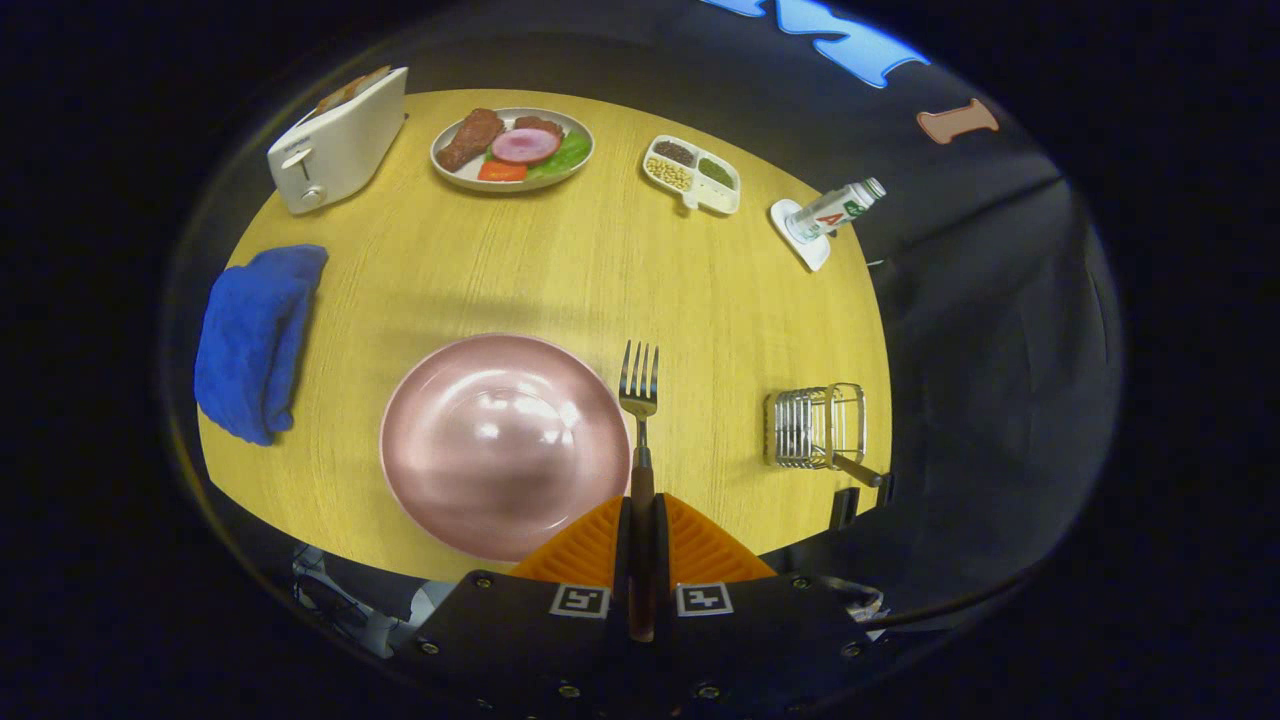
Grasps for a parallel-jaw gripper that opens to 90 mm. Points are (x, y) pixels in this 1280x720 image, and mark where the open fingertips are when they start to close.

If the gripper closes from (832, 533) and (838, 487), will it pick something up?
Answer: Yes

